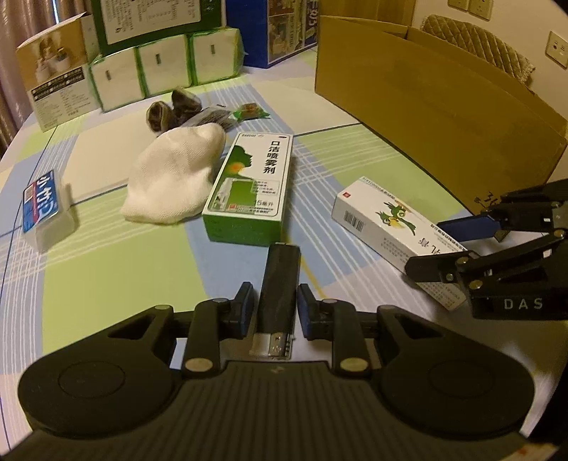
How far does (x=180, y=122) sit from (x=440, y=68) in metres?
0.284

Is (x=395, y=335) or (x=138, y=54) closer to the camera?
(x=395, y=335)

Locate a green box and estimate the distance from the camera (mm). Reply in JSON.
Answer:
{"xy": [254, 184], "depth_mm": 197}

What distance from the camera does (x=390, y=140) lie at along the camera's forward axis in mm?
291

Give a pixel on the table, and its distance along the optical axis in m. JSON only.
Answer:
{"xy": [106, 277], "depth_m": 0.174}

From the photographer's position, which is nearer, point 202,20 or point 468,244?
point 468,244

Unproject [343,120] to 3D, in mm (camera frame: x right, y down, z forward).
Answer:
(88, -140, 325)

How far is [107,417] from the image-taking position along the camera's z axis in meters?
0.035

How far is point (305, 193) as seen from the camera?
0.773 feet

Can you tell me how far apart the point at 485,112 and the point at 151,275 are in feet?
1.010

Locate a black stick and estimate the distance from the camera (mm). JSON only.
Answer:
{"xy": [279, 283], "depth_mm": 159}

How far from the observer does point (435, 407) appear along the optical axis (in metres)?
0.039

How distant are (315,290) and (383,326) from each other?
0.092 m

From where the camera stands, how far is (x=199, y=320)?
0.086 metres

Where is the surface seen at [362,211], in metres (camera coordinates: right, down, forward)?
(0.063, -0.010, 0.187)

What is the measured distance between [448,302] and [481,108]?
169 millimetres

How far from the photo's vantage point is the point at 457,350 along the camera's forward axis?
5.6 cm

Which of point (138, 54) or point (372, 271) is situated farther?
point (138, 54)

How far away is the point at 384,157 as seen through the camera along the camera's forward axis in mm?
278

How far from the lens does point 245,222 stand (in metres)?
0.179
